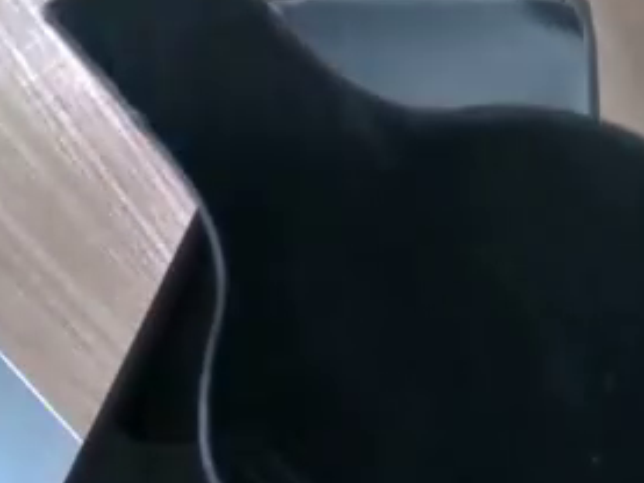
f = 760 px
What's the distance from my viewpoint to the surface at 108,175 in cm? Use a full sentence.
The estimated depth of the surface at 108,175 from the camera is 26.3cm.
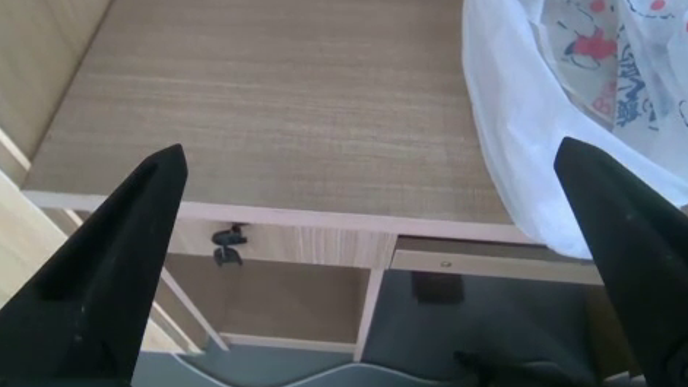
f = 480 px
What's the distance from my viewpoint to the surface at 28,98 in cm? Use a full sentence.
The estimated depth of the surface at 28,98 from the camera is 37.9cm.
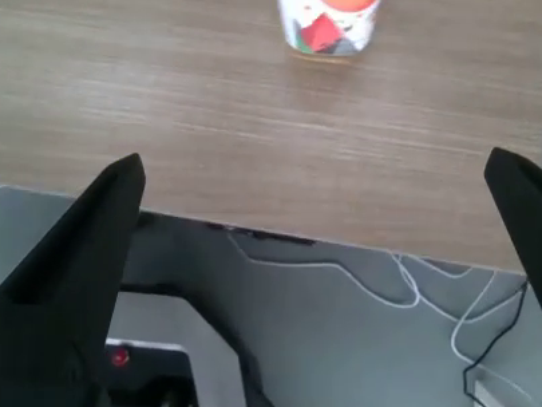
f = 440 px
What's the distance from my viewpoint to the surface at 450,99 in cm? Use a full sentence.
The estimated depth of the surface at 450,99 from the camera is 32.0cm.
